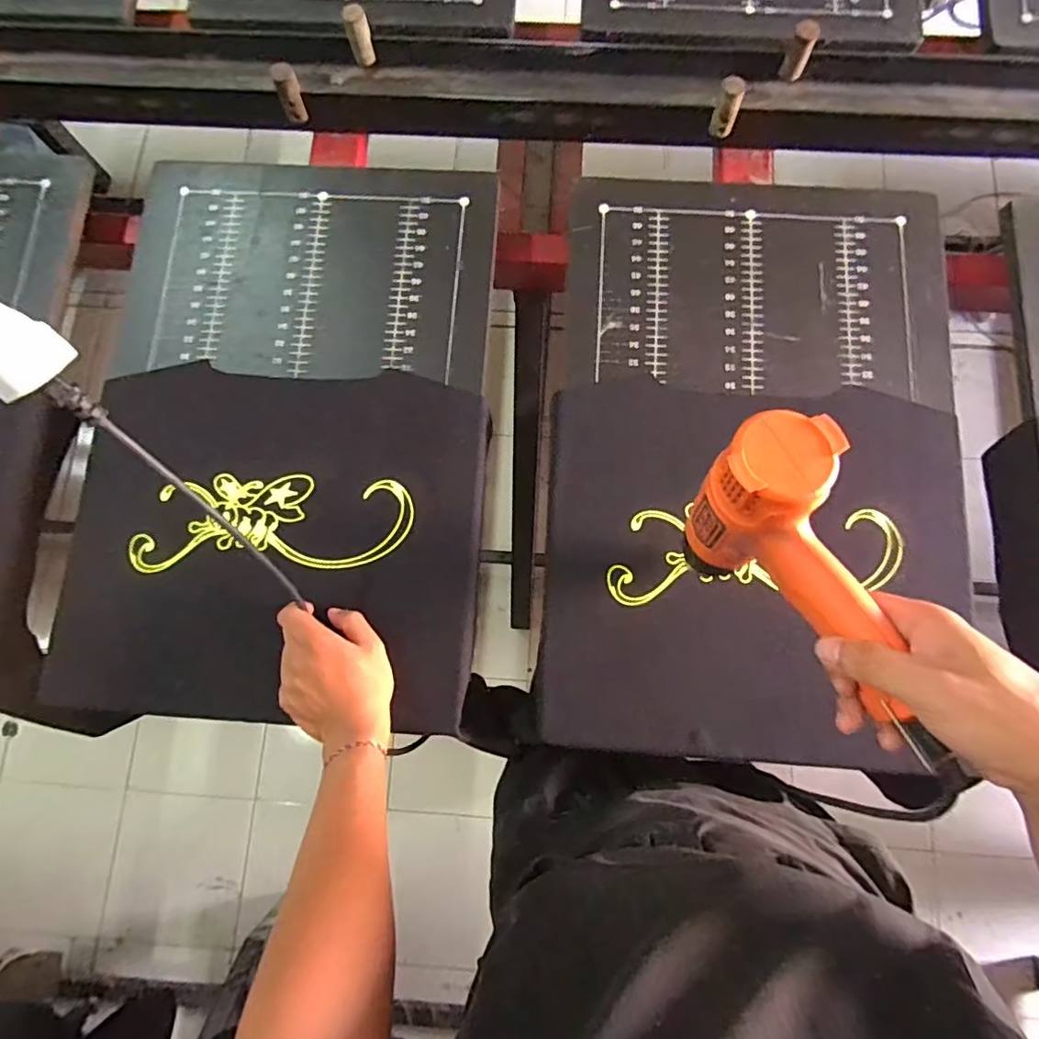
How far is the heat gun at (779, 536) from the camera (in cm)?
37.3
